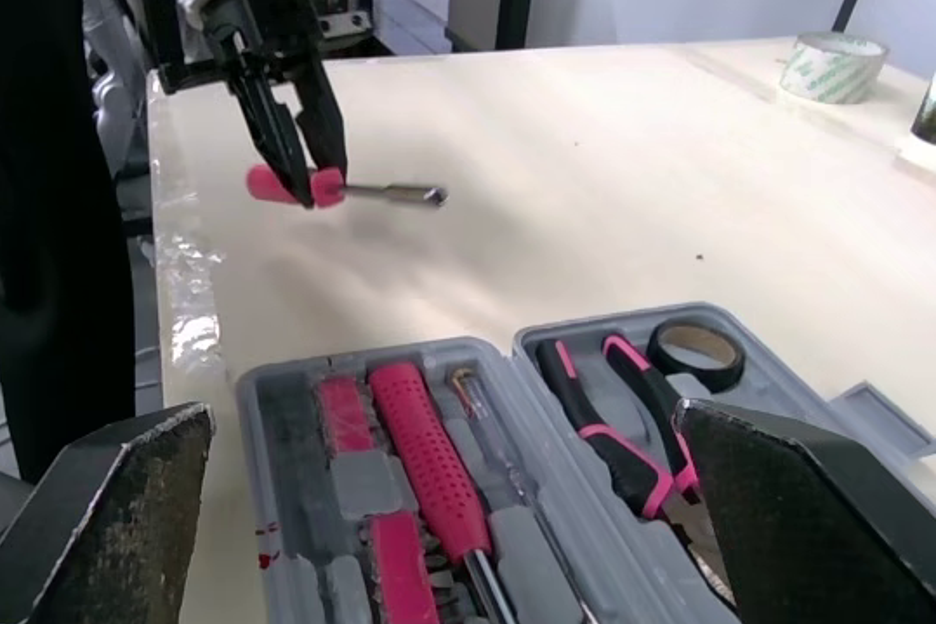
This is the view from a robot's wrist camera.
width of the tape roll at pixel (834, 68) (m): 0.07
